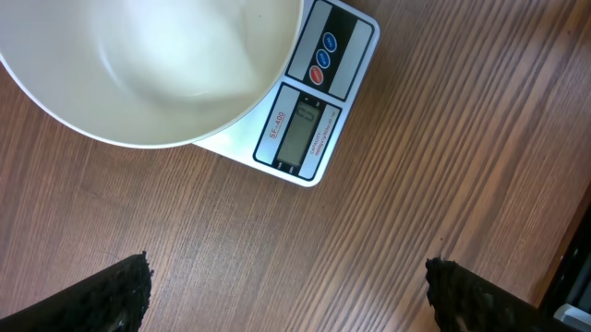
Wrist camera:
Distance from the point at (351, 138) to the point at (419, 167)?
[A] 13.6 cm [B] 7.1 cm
B
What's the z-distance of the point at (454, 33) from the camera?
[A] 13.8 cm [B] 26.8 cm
B
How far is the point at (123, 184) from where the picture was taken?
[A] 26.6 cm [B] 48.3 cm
A
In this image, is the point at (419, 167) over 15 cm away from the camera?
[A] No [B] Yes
B
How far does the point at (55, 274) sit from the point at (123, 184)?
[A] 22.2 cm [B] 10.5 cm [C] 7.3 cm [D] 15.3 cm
B
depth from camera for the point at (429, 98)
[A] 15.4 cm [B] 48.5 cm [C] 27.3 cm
C
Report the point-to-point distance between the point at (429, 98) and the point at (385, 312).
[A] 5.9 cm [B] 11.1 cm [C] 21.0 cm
C
